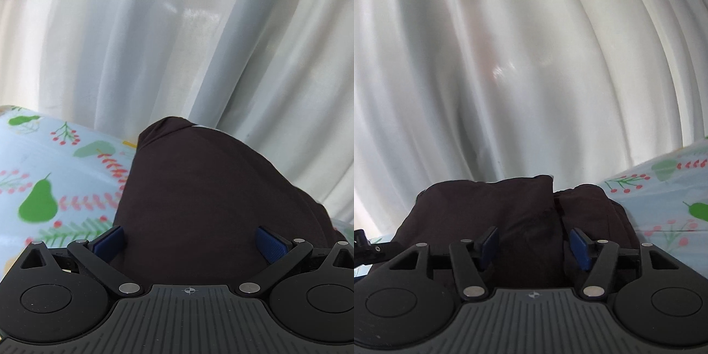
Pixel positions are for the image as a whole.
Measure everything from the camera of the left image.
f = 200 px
Any idea how far the pear-print cloth at (39, 168) is from pixel (263, 115)? 45.1 cm
Any idea how far pixel (156, 29) is from the dark maroon garment at (202, 196)? 33.2 cm
Any idea how far pixel (230, 195) is from pixel (232, 256)? 4.8 cm
Any idea how far pixel (63, 86) is from pixel (271, 93)? 47.2 cm
